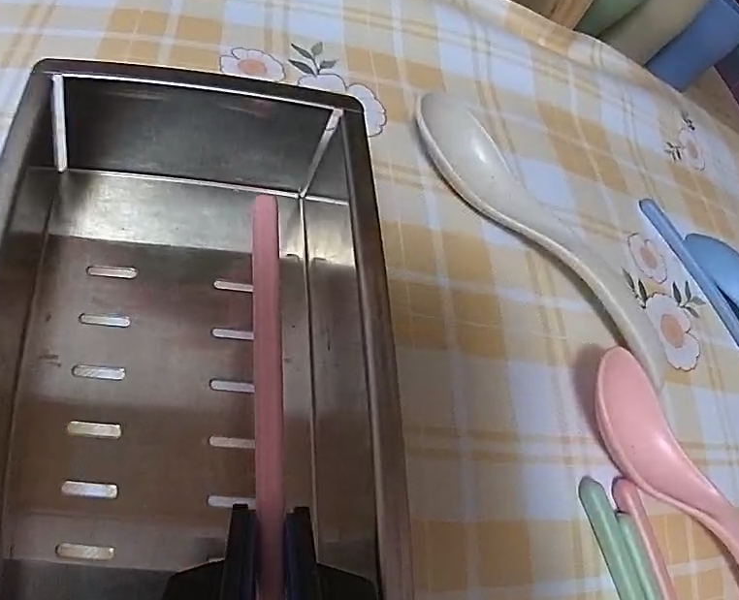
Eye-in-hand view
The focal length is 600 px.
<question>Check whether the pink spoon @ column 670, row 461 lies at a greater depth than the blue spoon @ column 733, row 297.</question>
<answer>no</answer>
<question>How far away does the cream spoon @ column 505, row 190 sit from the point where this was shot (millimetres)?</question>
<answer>230</answer>
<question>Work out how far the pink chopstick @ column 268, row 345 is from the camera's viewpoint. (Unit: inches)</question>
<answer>5.8</answer>
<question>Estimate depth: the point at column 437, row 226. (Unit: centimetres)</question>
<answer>21.9</answer>
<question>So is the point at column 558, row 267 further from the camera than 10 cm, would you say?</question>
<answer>yes</answer>
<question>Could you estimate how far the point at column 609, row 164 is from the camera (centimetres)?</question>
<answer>29.7</answer>
